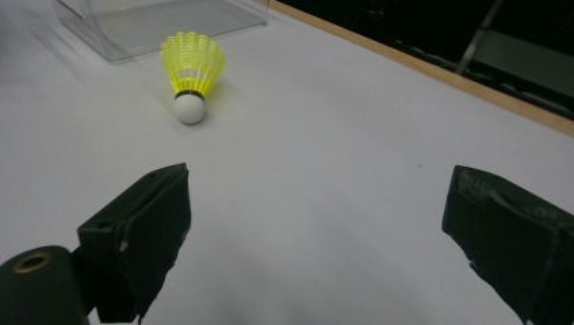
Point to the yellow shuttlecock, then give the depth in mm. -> x=190, y=73, 271 millimetres
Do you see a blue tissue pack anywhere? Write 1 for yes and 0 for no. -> 0
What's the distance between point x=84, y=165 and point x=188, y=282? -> 130 millimetres.
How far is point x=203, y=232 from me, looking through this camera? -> 197 millimetres.
